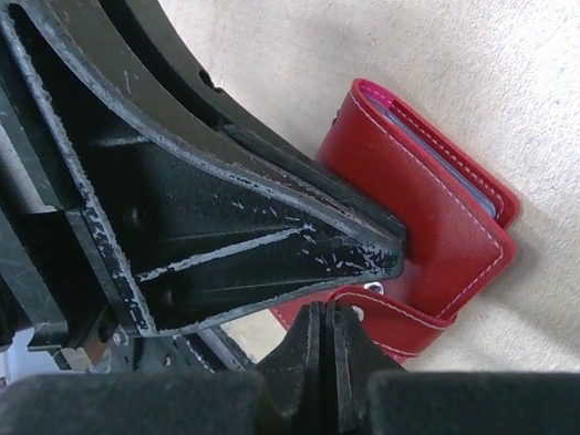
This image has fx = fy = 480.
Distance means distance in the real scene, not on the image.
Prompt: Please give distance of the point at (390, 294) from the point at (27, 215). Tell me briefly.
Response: About 11.2 centimeters, straight-line.

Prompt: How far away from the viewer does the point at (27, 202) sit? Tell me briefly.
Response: Estimated at 12.0 centimeters.

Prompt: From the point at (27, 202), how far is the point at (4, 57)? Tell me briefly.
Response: Roughly 3.4 centimeters.

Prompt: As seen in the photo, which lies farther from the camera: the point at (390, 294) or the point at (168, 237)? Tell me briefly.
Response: The point at (390, 294) is the more distant one.

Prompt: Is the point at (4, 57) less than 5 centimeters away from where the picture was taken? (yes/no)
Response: No

